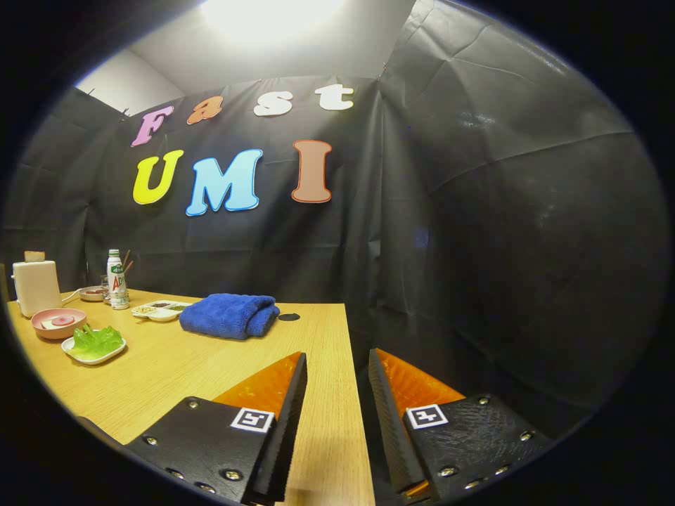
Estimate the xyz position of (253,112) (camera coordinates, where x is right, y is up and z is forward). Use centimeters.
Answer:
(-41.9, 81.7, 88.9)

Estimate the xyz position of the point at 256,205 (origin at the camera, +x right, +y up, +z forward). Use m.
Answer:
(-0.324, 0.222, 0.873)

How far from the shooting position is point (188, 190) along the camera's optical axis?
2.845 feet

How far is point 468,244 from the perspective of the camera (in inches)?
24.65

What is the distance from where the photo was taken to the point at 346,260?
2.812 feet

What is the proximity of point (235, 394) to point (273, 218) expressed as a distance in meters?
0.860

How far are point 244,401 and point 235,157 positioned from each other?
3.512 ft

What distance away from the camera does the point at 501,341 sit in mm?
483

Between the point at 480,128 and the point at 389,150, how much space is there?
0.368 meters

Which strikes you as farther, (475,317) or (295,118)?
(295,118)

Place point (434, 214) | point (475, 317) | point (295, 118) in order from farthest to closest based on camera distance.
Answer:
point (295, 118), point (434, 214), point (475, 317)

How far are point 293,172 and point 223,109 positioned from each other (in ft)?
2.194

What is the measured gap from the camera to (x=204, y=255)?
85.9cm

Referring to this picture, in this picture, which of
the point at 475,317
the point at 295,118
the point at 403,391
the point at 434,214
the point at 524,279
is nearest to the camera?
the point at 403,391

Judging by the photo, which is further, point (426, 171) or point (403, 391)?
point (426, 171)

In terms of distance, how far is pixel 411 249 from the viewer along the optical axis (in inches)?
30.11

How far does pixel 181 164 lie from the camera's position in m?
0.865

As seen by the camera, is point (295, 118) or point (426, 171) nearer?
point (426, 171)

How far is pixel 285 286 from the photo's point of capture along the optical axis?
89.3cm

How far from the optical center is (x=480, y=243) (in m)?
0.591

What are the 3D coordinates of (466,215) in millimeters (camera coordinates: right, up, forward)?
(400, 138, 629)

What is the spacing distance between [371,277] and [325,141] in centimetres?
67.1

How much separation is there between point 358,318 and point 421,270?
0.317m
